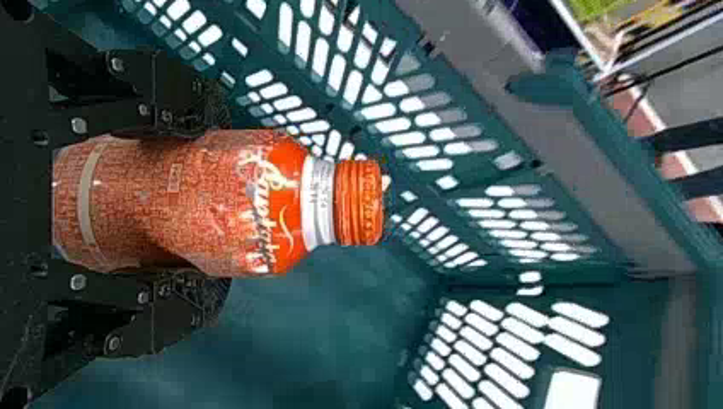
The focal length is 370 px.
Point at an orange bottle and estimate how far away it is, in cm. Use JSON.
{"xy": [231, 203], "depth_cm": 13.4}
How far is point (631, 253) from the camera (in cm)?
22.7
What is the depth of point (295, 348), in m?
0.322
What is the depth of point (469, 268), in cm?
35.9
